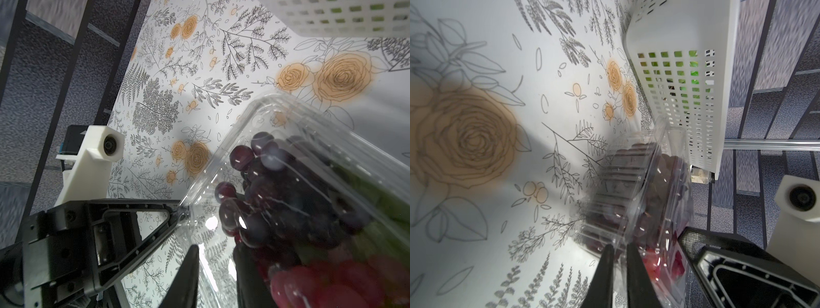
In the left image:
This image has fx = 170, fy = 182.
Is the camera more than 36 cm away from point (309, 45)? no
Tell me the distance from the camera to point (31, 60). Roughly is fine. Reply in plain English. In camera coordinates, point (31, 60) has a depth of 39 cm.
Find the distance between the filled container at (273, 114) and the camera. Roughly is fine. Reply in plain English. The distance between the lens and the filled container at (273, 114) is 17 cm.
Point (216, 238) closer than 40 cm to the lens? yes
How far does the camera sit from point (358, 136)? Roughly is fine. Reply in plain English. The camera sees point (358, 136) at a depth of 12 cm.
